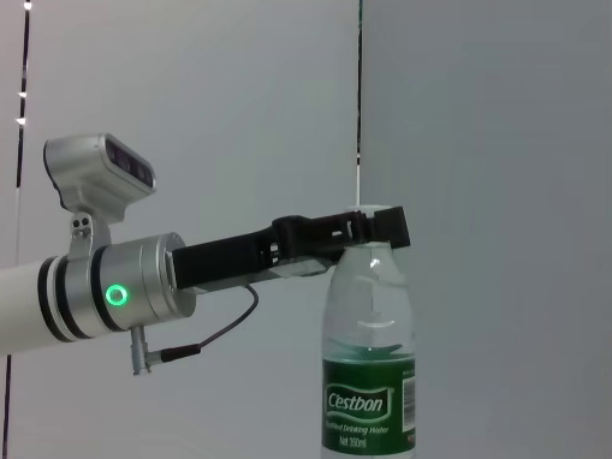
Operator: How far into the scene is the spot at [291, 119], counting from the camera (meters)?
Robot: 0.910 m
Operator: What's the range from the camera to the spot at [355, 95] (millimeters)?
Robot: 945 mm
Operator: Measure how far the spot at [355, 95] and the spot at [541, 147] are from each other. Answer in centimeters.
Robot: 33.3 cm
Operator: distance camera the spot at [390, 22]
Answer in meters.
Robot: 0.894 m
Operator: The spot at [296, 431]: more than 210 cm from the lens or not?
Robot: No
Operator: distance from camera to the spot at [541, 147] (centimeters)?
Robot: 66.6 cm
